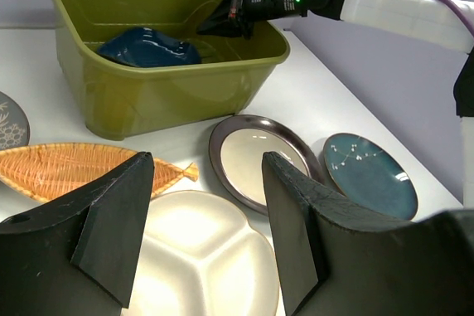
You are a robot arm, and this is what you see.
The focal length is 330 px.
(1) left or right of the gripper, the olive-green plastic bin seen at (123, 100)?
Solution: left
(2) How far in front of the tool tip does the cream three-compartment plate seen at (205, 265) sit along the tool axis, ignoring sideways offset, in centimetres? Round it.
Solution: approximately 3 centimetres
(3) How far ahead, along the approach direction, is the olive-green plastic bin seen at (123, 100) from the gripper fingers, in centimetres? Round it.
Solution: approximately 22 centimetres
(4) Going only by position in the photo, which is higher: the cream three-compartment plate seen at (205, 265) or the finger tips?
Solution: the finger tips
